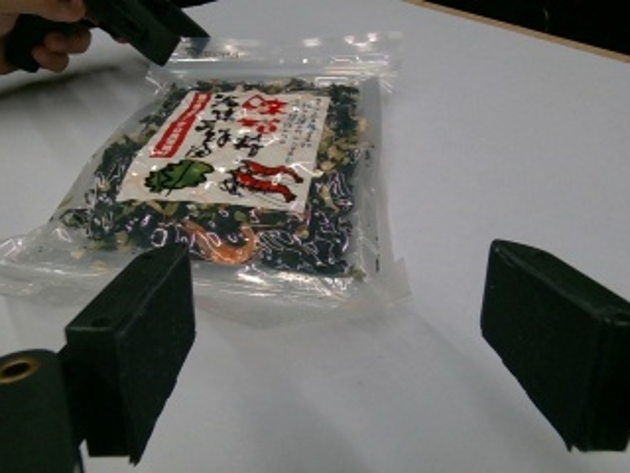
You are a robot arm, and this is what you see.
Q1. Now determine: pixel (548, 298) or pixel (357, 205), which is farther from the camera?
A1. pixel (357, 205)

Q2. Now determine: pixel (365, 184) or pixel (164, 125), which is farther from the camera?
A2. pixel (164, 125)

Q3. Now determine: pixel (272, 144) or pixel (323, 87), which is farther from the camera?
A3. pixel (323, 87)

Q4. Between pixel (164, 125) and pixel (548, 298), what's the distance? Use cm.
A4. 24.3

